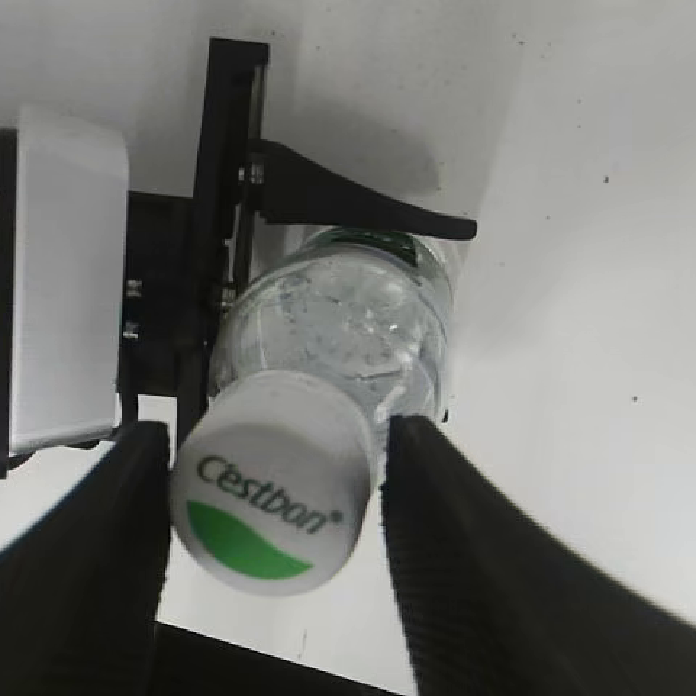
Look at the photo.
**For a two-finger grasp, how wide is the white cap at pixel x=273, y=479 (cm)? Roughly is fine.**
Somewhere near 3 centimeters.

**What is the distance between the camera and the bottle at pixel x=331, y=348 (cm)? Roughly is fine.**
The bottle at pixel x=331, y=348 sits about 15 centimeters away.

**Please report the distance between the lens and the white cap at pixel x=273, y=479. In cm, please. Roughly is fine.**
Close to 10 centimeters.

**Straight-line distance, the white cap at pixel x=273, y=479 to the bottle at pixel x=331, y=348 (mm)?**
About 48 millimeters, straight-line.

